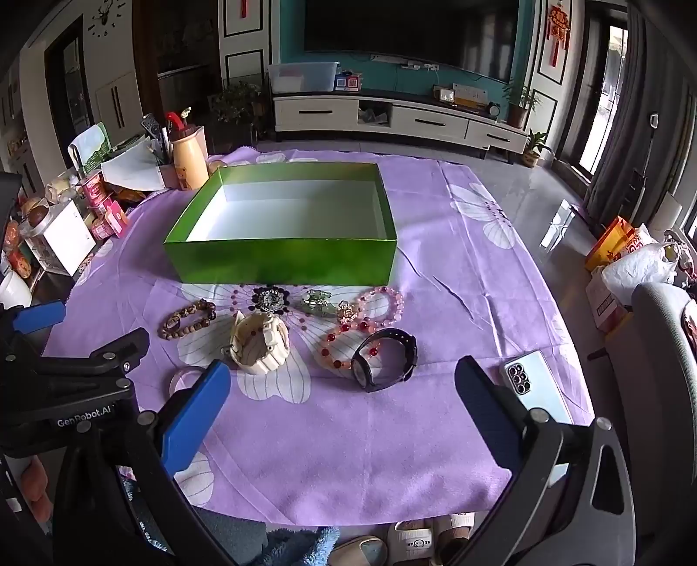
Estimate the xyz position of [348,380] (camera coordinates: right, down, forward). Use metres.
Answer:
(0.005, 0.095, 0.251)

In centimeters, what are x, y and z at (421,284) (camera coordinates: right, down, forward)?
(9.9, 0.1, 33.7)

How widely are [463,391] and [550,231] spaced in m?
1.748

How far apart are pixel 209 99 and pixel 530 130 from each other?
12.985ft

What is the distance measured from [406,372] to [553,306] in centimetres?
27.3

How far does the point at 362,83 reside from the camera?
5.557 ft

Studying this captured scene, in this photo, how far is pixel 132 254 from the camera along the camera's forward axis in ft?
1.175

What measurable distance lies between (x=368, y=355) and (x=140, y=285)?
339 mm

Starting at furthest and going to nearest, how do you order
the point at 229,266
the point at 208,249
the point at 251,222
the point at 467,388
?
the point at 251,222, the point at 229,266, the point at 208,249, the point at 467,388

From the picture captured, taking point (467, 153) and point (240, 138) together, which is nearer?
point (240, 138)

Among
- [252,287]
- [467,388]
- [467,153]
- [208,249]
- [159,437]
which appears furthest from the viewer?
[467,153]

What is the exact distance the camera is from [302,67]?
1358 mm

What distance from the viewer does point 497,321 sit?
0.978ft

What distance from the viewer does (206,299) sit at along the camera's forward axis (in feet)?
1.003

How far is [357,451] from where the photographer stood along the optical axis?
203 mm

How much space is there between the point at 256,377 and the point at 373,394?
0.382ft

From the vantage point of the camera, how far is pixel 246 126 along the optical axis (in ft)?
4.971

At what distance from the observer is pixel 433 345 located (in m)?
0.278

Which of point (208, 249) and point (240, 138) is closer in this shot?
point (208, 249)

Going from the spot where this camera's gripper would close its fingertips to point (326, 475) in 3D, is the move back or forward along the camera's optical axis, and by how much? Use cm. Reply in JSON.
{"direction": "forward", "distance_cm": 5.7}

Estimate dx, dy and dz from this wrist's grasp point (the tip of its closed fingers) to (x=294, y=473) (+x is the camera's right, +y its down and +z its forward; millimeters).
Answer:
(-43, 126, 55)

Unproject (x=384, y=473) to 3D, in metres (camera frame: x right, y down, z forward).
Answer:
(0.034, 0.164, 0.187)

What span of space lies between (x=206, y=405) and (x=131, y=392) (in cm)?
3.6

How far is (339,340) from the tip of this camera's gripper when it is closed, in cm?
15.4

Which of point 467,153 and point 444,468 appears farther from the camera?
point 467,153

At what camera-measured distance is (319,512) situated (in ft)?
0.530

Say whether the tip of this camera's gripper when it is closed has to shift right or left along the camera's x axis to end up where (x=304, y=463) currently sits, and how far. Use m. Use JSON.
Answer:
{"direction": "left", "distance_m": 0.035}
